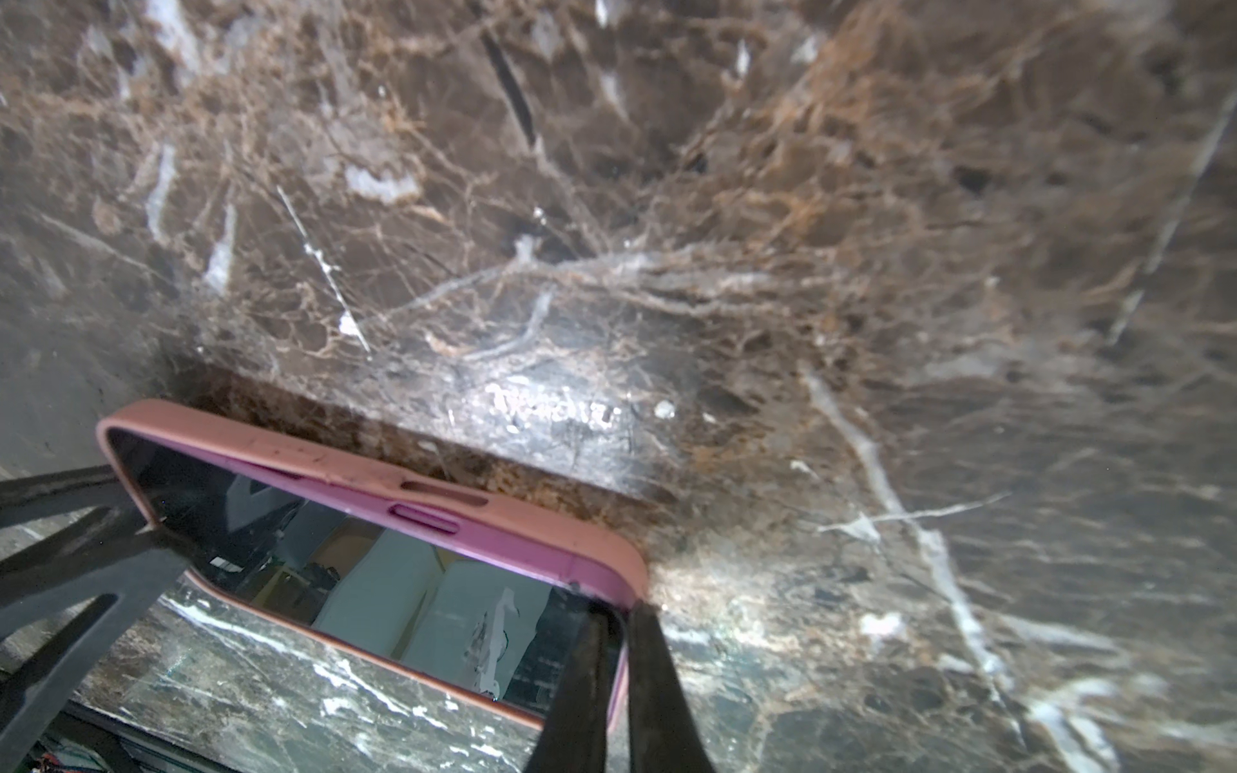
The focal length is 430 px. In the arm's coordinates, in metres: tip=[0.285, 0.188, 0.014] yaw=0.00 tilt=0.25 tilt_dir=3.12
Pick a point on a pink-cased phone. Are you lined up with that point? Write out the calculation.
Pink-cased phone: pixel (491, 527)
Going straight down, the gripper lands at: (629, 568)
Gap right in the image ≈ -0.029 m
Gap up in the image ≈ 0.016 m
Image right, in the arm's axes = (cos(yaw), sin(yaw)) = (cos(0.00), sin(0.00)) = (1.000, 0.000)
Image up, in the arm's axes = (-sin(yaw), cos(yaw)) = (0.000, 1.000)
Move = gap right × image right + gap up × image up = -0.029 × (1.000, 0.000) + 0.016 × (0.000, 1.000) = (-0.029, 0.016) m
Target = tip + move = (0.285, 0.188) + (-0.029, 0.016) = (0.256, 0.204) m
Distance to move = √((-0.029)² + 0.016²) = 0.033 m
Lined up (within 0.02 m)? 0.033 ≥ 0.02, so no
